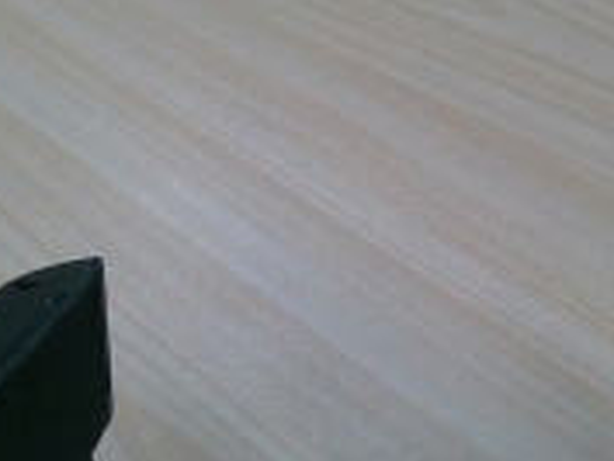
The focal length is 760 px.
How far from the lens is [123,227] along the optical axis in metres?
0.176

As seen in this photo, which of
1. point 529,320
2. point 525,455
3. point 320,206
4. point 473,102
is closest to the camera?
point 525,455

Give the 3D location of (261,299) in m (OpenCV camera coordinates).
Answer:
(-0.010, 0.015, 0.164)

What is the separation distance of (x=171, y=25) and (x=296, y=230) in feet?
0.294

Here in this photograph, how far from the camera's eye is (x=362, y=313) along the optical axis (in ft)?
0.530

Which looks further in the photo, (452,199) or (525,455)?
(452,199)

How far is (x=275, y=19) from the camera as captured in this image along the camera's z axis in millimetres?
234

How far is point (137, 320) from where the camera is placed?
0.523ft

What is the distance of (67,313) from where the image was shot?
0.268 feet

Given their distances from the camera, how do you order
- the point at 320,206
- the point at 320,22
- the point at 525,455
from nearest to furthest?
the point at 525,455, the point at 320,206, the point at 320,22

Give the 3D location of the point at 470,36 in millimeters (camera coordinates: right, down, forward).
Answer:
(50, -59, 230)

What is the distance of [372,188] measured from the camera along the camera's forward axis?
0.186 meters

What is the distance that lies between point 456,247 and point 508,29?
0.307 feet

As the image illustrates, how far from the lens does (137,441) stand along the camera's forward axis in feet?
0.463

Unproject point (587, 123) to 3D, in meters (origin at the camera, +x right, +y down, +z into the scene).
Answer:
(0.077, -0.029, 0.205)

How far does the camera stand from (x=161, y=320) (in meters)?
0.160

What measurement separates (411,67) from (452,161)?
40 mm

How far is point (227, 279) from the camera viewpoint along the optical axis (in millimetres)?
167

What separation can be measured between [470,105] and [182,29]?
3.50 inches

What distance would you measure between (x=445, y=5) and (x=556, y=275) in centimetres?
11.0

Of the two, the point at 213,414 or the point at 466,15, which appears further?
the point at 466,15

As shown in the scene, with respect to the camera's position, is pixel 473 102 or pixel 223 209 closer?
pixel 223 209
